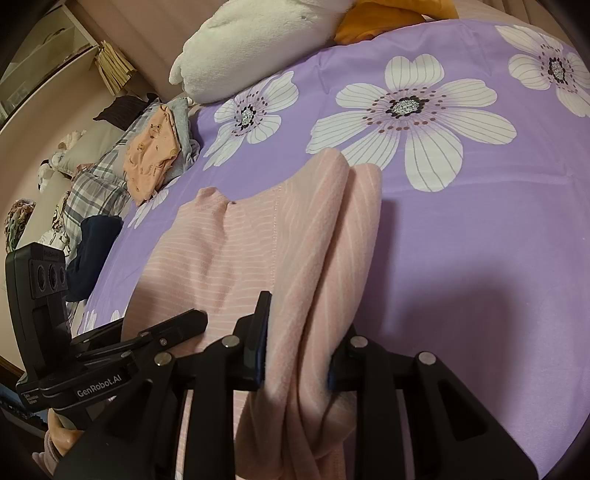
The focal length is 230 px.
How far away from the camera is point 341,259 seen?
0.095 m

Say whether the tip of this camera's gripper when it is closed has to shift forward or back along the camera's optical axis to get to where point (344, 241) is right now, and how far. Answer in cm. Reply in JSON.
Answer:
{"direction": "back", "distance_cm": 3.2}

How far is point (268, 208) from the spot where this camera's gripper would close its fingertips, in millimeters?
74

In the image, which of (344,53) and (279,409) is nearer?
(279,409)

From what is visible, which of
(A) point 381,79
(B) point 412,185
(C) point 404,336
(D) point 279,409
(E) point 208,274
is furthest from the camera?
(A) point 381,79

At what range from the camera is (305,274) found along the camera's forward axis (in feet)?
0.299

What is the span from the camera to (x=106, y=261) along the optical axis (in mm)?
489

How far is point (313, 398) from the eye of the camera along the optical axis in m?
0.074

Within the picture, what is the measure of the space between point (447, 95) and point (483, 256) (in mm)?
201

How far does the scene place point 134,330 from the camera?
135 millimetres

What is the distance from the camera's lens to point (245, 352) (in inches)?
2.99

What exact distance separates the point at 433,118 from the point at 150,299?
29.8 centimetres

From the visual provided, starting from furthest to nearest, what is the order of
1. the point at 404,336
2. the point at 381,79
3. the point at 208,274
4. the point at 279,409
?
the point at 381,79
the point at 208,274
the point at 404,336
the point at 279,409

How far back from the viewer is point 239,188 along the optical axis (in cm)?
26.1

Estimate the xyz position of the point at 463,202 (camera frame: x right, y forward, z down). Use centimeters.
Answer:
(10.7, 11.4, -2.5)

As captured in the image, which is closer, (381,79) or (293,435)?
(293,435)

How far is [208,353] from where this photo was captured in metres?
0.070

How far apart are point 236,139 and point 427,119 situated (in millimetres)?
315

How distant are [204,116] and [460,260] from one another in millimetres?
562

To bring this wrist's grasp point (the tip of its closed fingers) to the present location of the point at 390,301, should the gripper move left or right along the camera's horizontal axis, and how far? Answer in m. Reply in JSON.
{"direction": "right", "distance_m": 0.050}

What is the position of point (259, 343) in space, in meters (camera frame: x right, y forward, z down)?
(-0.014, 0.080, 0.039)

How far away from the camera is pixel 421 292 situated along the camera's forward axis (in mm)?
105

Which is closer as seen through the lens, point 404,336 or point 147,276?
point 404,336

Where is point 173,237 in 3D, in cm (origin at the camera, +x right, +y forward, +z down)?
(-10.7, 17.6, -0.4)

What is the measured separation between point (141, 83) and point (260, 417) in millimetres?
1807

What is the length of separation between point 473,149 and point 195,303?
0.247m

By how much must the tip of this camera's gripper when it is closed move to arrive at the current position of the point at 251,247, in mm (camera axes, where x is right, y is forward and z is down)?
(-34, 34, -32)
